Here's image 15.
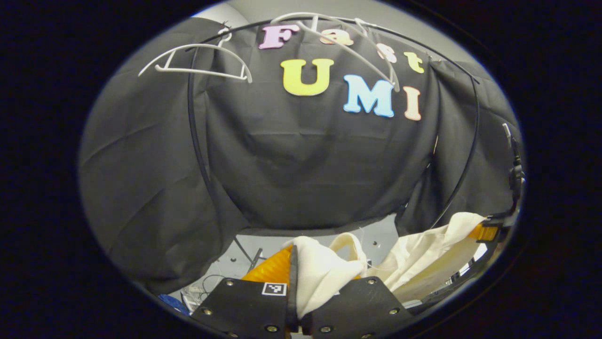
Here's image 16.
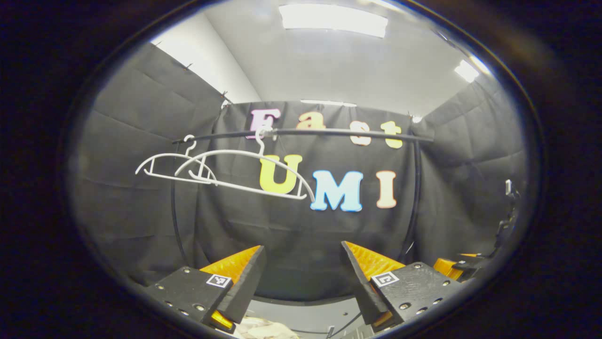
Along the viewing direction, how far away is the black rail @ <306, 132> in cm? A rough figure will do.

40 centimeters

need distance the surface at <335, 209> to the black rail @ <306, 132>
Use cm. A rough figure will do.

73 centimeters

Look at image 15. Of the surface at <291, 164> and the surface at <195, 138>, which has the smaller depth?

The surface at <195, 138>

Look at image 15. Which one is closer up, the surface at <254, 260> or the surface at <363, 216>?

The surface at <254, 260>

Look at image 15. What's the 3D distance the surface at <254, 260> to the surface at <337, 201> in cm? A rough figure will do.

84 centimeters

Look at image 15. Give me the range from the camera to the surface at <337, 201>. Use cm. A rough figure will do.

109 centimeters

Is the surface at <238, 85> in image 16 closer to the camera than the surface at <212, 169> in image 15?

No

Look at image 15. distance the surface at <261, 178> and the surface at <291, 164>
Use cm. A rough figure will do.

23 centimeters

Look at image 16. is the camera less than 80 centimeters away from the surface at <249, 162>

No

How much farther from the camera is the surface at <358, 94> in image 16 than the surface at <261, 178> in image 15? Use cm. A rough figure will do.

125 centimeters

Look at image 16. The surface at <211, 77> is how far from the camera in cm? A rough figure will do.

125 centimeters

